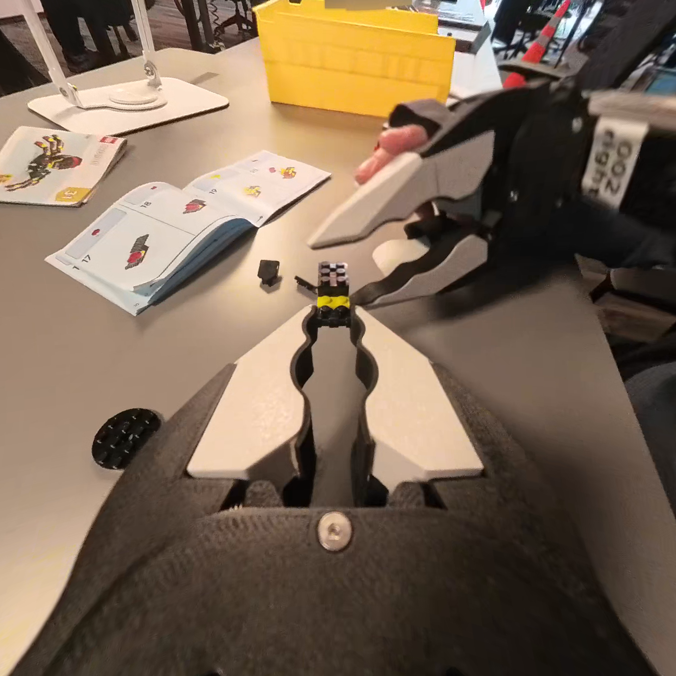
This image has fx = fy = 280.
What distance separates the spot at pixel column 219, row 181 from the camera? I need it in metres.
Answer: 0.306
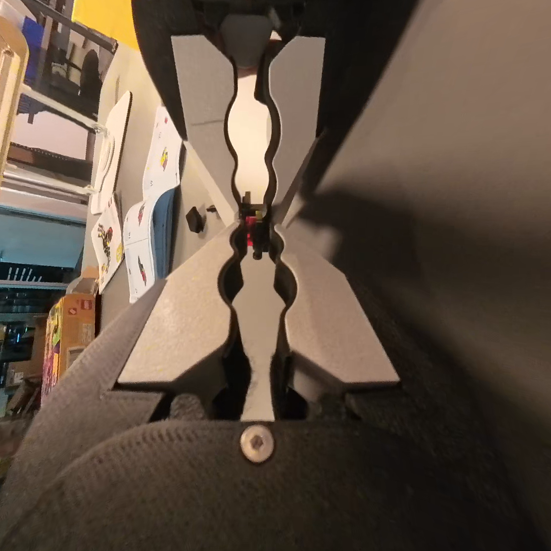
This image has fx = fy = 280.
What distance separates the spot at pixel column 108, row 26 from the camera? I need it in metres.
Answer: 0.390
